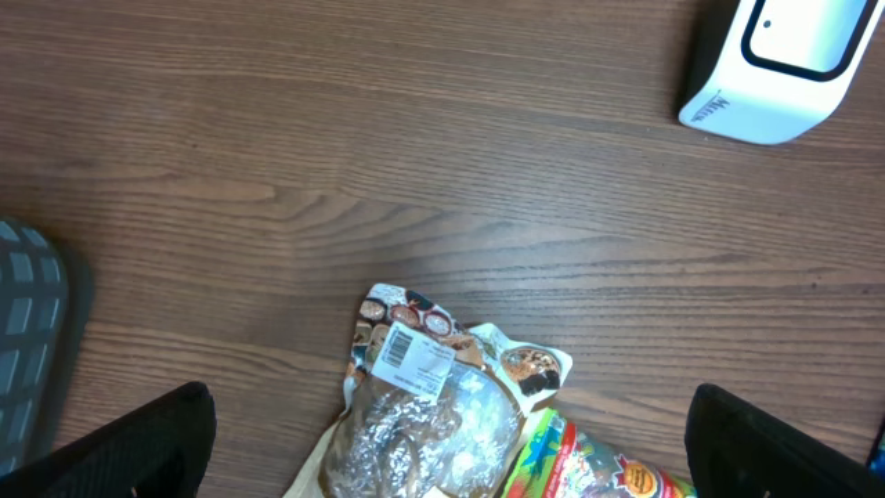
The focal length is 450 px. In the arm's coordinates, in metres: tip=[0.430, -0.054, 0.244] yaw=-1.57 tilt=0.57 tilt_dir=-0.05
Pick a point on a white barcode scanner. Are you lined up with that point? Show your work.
White barcode scanner: pixel (781, 47)
Going straight down, the gripper lands at: (432, 333)
Error right in the picture: about 0.230 m
Error up in the picture: about 0.191 m
Picture right, in the arm's axes = (cos(yaw), sin(yaw)) = (cos(-1.57), sin(-1.57)) = (0.001, -1.000)
Picture up, in the arm's axes = (-sin(yaw), cos(yaw)) = (1.000, 0.001)
Move = error right * picture right + error up * picture up = 0.230 * (0.001, -1.000) + 0.191 * (1.000, 0.001) = (0.191, -0.230) m
Goal = tip + move = (0.430, -0.054) + (0.191, -0.230) = (0.621, -0.284) m
Distance to move = sqrt(0.191^2 + (-0.230)^2) = 0.299 m
Lined up (within 0.02 m)? 0.299 >= 0.02, so no
